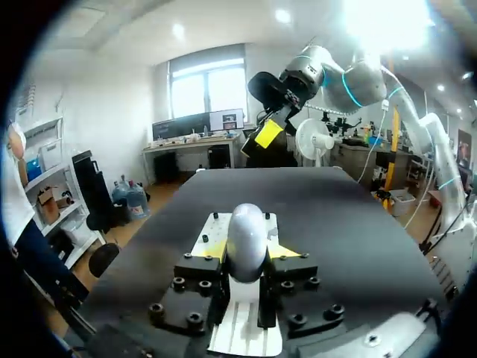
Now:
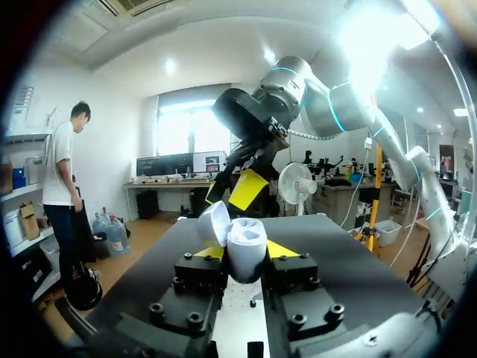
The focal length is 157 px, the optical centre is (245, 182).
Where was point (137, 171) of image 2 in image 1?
[153, 135]
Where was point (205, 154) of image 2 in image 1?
[222, 112]
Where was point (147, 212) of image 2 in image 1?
[166, 176]
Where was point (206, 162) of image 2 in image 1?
[223, 121]
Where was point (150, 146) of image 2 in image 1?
[165, 110]
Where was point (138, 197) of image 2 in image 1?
[156, 160]
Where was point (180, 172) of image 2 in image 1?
[197, 132]
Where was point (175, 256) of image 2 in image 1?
[194, 202]
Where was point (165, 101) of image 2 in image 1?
[176, 66]
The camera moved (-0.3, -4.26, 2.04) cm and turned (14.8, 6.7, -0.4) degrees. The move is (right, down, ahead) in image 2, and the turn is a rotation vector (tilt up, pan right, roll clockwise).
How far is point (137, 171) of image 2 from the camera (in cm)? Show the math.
In image 1: (153, 135)
Lens distortion: too large to triangulate
Estimated depth: about 247.8 cm
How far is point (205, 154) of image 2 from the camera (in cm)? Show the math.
In image 1: (222, 112)
Lens distortion: too large to triangulate
Estimated depth: about 254.5 cm
